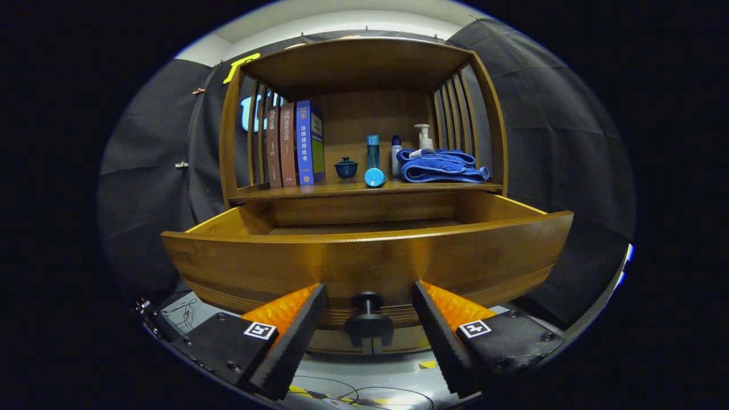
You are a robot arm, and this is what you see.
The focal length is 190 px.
**Question:** Depth ordering question: the spot at (x=482, y=310) in front of the countertop @ (x=342, y=191) relative to the camera?
**Answer:** Yes

**Question:** Determine the distance from the countertop @ (x=342, y=191) to the spot at (x=482, y=282).
**Answer:** 24.8 cm

**Question:** depth of the spot at (x=394, y=100)
**Answer:** 56.3 cm

**Question:** Could you work out the distance between the spot at (x=388, y=155) and the spot at (x=252, y=176)?
**Answer:** 44.7 cm

**Question:** depth of the spot at (x=482, y=282)
**Answer:** 14.5 cm

**Question:** Let me know the depth of the spot at (x=340, y=129).
**Answer:** 60.0 cm

**Question:** the spot at (x=388, y=155) further from lens than the spot at (x=252, y=176)
**Answer:** Yes

**Question:** Could you tell me how far apart the spot at (x=482, y=310) and the spot at (x=394, y=100) really are?
**Answer:** 72.3 cm

